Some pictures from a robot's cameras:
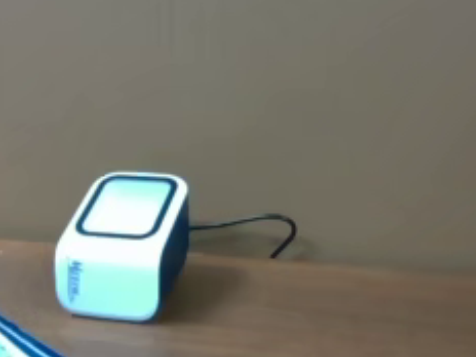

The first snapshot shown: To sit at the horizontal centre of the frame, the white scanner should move right.
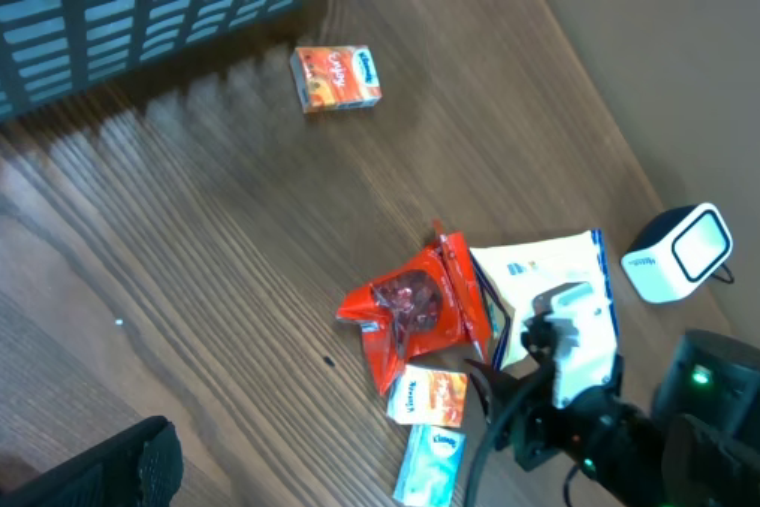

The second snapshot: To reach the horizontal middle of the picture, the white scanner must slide left.
